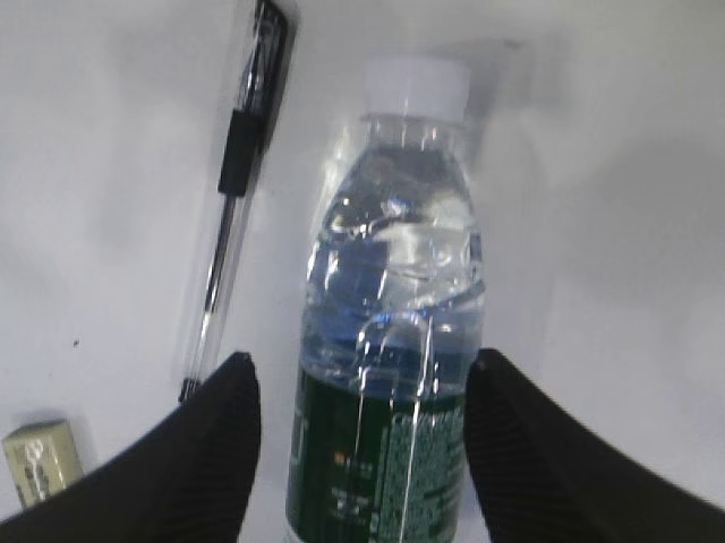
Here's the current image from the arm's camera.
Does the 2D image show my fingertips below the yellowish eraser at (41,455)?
no

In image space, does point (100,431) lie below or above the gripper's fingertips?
below

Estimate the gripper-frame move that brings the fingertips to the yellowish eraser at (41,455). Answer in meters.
left by 0.123, down by 0.091, forward by 0.070

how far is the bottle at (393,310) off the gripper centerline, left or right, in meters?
right by 0.010

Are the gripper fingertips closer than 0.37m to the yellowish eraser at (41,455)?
yes

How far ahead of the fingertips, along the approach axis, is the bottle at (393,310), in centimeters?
3.7

